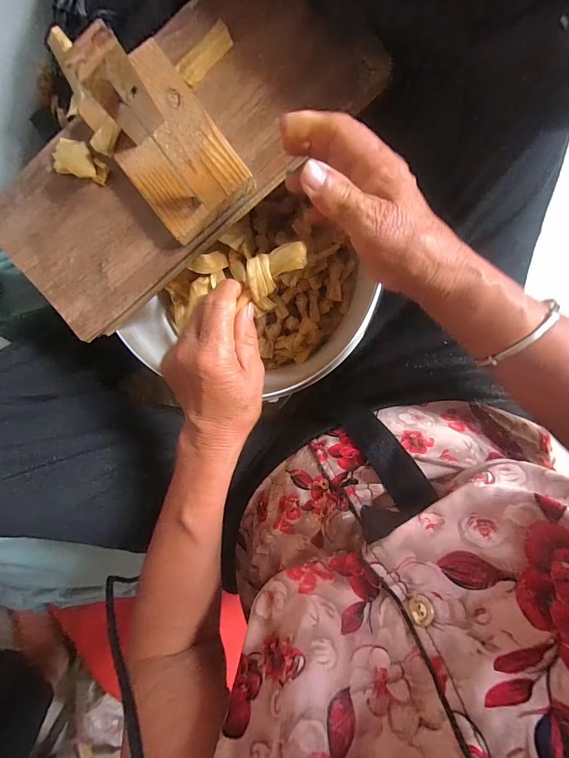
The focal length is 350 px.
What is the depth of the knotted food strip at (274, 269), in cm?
25.7
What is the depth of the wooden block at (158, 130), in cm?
26.8
